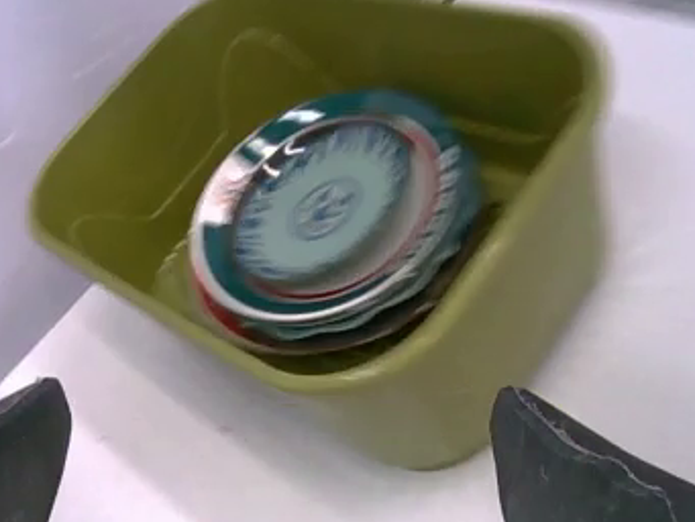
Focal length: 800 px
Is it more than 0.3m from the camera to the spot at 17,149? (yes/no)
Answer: yes
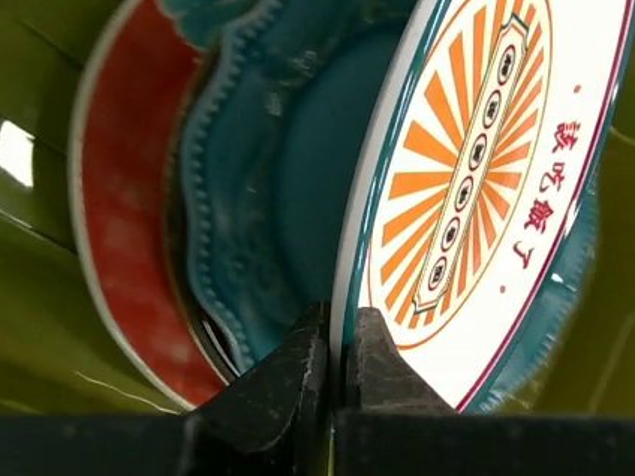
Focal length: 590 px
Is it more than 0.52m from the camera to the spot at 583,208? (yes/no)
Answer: no
